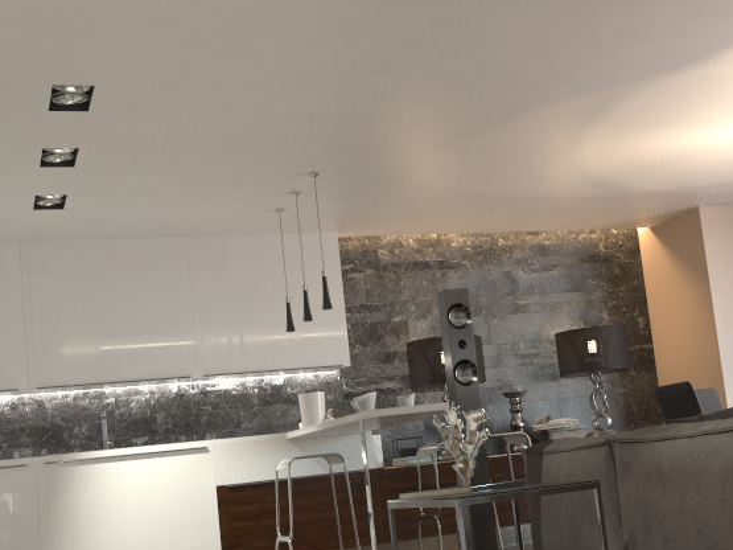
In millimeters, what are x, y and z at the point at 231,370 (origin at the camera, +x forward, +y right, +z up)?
(8519, -968, -696)

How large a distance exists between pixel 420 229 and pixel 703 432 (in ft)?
20.7

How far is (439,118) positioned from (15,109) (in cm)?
214

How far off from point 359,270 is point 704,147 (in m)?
3.05

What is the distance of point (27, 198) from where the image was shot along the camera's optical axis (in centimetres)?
717

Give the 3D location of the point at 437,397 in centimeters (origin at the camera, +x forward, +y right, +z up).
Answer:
(933, 58, -99)

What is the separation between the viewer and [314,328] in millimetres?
8764

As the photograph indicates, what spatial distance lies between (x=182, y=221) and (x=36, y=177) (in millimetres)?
1525

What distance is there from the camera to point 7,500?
7.58m

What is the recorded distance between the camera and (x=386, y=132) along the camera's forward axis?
647 centimetres

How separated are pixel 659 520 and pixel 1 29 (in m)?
3.14

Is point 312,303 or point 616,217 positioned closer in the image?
point 312,303

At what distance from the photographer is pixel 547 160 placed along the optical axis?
739 cm

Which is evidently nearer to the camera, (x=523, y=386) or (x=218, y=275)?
(x=218, y=275)

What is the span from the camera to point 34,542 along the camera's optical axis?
7577mm

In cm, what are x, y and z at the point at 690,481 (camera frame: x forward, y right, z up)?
(292, 83, -53)

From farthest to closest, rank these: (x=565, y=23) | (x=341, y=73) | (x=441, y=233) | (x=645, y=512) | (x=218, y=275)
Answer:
1. (x=441, y=233)
2. (x=218, y=275)
3. (x=341, y=73)
4. (x=565, y=23)
5. (x=645, y=512)

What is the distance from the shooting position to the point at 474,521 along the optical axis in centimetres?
400

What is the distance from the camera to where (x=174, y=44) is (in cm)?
494

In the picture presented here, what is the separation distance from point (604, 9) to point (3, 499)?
16.2 feet

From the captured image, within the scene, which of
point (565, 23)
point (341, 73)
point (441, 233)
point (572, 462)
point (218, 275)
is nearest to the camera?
point (572, 462)

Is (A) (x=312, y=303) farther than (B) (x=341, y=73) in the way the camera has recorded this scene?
Yes

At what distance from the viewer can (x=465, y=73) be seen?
221 inches
